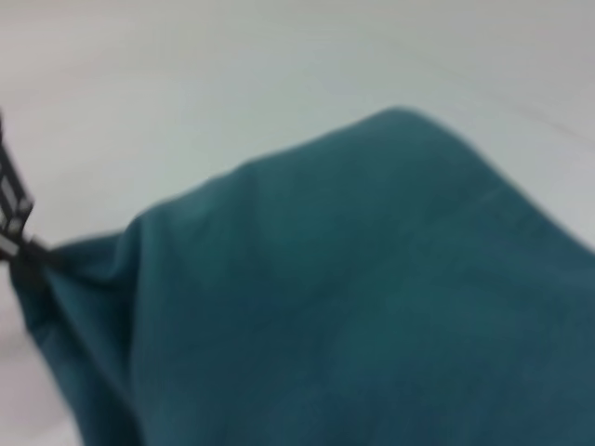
Q1. what's the real distance the shirt @ (353, 308) to the pale table @ (233, 75)
Measure in centimeters. Roughly is fine.
A1. 29cm.

Q2. Which object lies further away from the lens, the shirt @ (353, 308) or the pale table @ (233, 75)?
A2. The pale table.

Q3. Range to pixel (357, 72)? Measure in centimeters. Roughly is fine.
A3. 49cm.

Q4. How far is it from pixel (46, 336) over to pixel (357, 72)? Measure in centimeters. Roughly is fine.
A4. 33cm.

Q5. If you stretched a string from pixel (350, 222) straight to pixel (537, 356), how long would it be? Measure in centimeters. Roughly is fine.
A5. 11cm.

Q6. What's the depth of pixel (44, 92) in this frame? Measure in centimeters. Roughly is fine.
A6. 48cm.

Q7. Out of pixel (350, 222) and pixel (505, 393), which one is the farther away?
A7. Pixel (350, 222).

